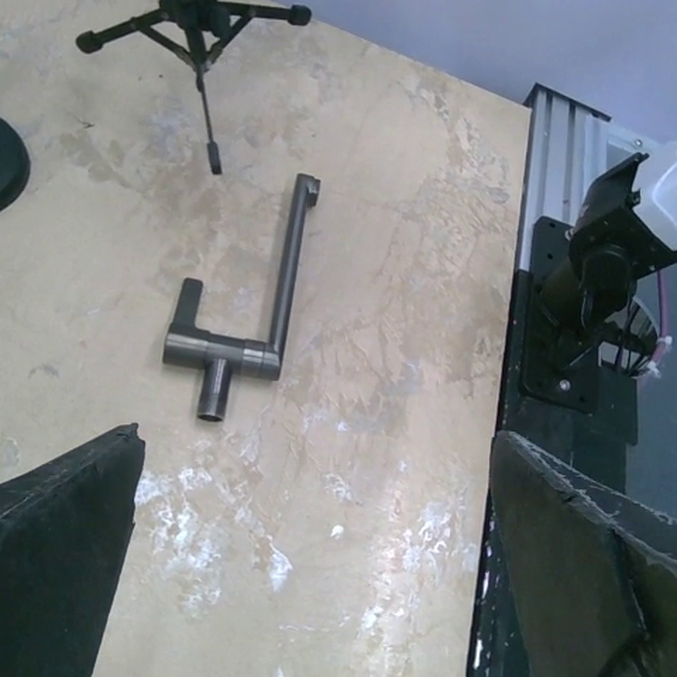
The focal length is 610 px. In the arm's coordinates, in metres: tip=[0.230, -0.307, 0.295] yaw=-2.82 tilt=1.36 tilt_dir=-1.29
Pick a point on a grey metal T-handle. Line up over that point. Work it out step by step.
Grey metal T-handle: at (217, 353)
Where the gripper would land: (233, 592)
Gap right in the image ≈ -0.028 m
Gap up in the image ≈ 0.155 m
Image right, in the arm's axes = (cos(yaw), sin(yaw)) = (cos(-2.82), sin(-2.82)) = (-0.949, -0.316)
Image up, in the arm's axes = (-sin(yaw), cos(yaw)) = (0.316, -0.949)
Move = gap right * image right + gap up * image up = -0.028 * (-0.949, -0.316) + 0.155 * (0.316, -0.949) = (0.076, -0.138) m
New position = tip + move = (0.230, -0.307) + (0.076, -0.138) = (0.306, -0.445) m
Distance to move = sqrt(0.076^2 + (-0.138)^2) = 0.158 m
Already lined up (within 0.02 m)? 0.158 >= 0.02, so no
